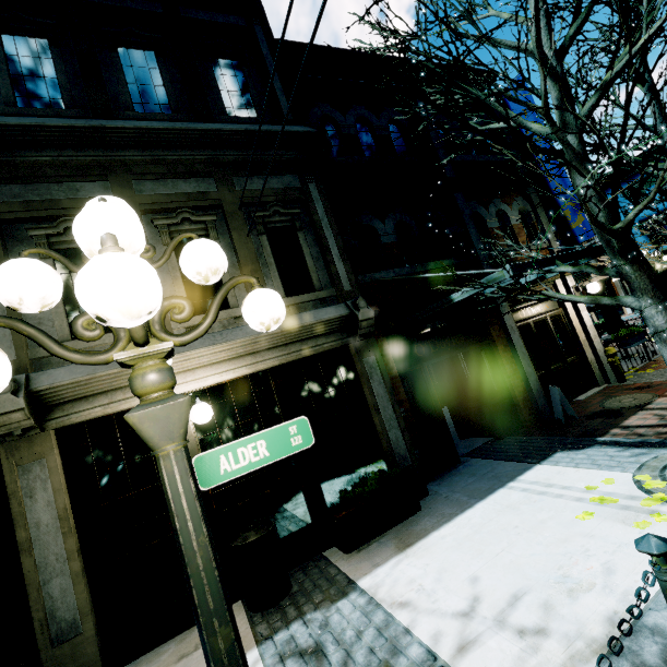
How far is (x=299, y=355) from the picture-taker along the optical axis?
5.89 m

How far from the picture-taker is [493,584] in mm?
3533

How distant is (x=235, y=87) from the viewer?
23.1 feet

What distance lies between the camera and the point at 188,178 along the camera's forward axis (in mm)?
6026

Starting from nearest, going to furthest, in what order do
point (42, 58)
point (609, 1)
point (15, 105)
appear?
1. point (15, 105)
2. point (42, 58)
3. point (609, 1)

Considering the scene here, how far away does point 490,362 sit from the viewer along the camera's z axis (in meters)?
8.49

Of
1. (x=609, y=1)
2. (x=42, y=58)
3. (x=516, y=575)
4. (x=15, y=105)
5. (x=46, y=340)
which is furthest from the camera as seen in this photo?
(x=609, y=1)

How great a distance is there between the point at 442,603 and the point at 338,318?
162 inches

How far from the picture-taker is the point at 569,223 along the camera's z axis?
31.5 ft

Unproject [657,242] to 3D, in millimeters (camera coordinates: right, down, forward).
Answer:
(24469, -6826, 26224)

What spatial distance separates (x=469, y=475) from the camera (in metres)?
6.49

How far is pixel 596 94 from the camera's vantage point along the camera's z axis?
13.9ft

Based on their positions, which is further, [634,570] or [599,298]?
[599,298]

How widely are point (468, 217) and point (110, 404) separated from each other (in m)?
8.62

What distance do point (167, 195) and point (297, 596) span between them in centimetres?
619

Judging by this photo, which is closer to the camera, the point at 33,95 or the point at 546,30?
the point at 546,30

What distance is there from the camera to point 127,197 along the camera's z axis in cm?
549

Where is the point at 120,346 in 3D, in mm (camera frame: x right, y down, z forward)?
(-1000, 62, 1648)

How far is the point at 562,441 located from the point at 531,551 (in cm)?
355

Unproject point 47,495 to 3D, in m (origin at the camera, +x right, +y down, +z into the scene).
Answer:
(-3.51, 1.98, 4.30)

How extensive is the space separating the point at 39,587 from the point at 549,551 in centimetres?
575

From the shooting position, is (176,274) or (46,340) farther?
(176,274)

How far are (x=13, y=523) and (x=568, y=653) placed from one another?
567 centimetres
